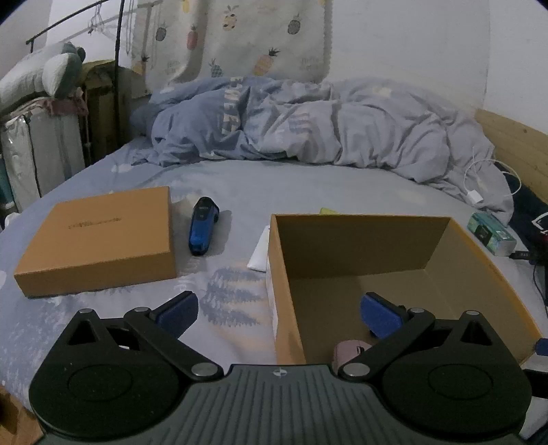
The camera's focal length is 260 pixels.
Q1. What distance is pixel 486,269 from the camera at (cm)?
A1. The camera is 26.3 centimeters from pixel 486,269.

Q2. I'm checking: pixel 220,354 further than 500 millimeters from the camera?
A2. No

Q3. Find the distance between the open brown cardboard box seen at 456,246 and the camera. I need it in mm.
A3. I'd estimate 327 millimeters.

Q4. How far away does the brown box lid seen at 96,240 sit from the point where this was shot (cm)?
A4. About 32.7 centimeters.

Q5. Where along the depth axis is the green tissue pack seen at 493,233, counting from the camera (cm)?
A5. 47.4 centimeters, roughly.

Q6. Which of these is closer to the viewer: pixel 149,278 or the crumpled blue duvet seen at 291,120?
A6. It's pixel 149,278.

